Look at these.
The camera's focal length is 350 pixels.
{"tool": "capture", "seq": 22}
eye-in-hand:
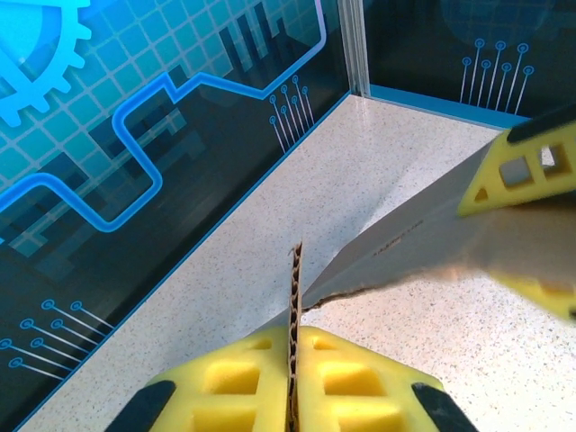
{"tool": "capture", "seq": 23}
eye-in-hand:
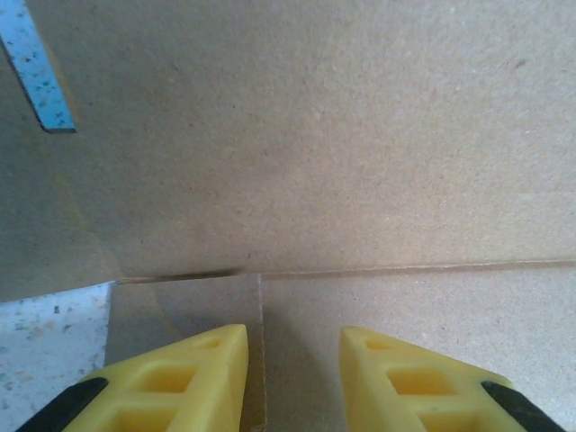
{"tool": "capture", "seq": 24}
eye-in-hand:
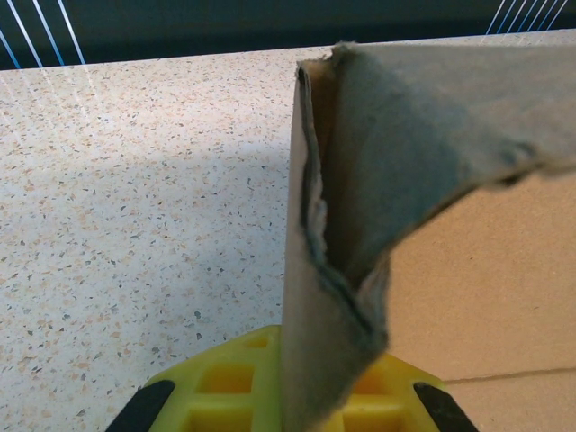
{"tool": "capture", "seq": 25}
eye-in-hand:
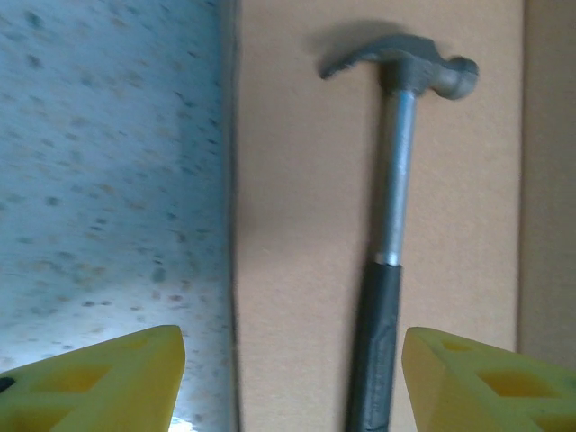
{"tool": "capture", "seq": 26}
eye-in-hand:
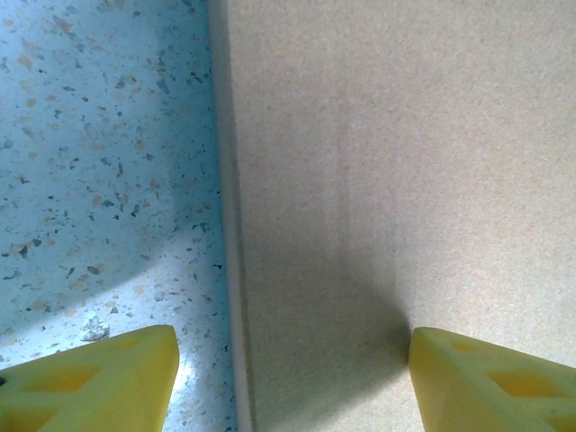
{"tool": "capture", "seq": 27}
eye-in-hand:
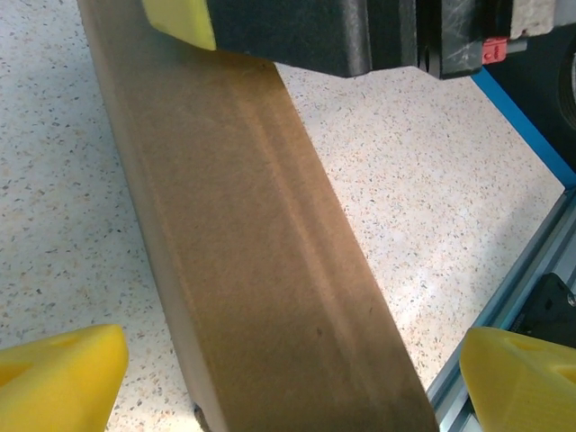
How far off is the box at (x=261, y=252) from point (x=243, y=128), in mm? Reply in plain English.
Roughly 41 millimeters in a straight line.
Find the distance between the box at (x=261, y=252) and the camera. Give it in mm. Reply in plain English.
Its depth is about 106 millimeters.
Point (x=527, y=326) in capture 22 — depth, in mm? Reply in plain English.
That's 458 millimeters.
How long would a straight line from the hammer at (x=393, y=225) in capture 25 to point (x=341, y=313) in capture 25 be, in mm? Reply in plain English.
approx 43 millimeters
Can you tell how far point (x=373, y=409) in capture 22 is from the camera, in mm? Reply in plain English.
I'd estimate 57 millimeters.
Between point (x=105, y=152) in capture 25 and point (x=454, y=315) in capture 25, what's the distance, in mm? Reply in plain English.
168 millimeters
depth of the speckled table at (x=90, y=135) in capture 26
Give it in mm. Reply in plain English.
Around 102 millimeters.
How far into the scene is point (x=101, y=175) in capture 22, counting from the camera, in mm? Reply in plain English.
Approximately 521 millimeters.
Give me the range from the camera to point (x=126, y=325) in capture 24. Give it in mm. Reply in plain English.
184 millimeters.
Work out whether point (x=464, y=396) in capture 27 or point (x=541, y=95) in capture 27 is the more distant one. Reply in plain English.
It's point (x=541, y=95) in capture 27.
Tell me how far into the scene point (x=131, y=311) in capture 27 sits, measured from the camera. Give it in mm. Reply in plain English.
The depth is 232 millimeters.
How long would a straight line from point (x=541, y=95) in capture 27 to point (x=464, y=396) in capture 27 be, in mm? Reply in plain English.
Just about 435 millimeters.
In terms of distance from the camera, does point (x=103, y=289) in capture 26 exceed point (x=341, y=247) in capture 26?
Yes.
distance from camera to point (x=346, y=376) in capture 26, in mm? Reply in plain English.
Its depth is about 88 millimeters.
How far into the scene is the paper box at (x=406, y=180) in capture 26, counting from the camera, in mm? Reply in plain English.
About 88 millimeters from the camera.
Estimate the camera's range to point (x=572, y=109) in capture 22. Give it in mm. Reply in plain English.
103 millimeters.
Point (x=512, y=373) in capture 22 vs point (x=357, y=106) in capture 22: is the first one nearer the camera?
Yes.
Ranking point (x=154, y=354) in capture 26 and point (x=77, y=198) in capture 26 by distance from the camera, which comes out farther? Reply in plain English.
I'd go with point (x=77, y=198) in capture 26.
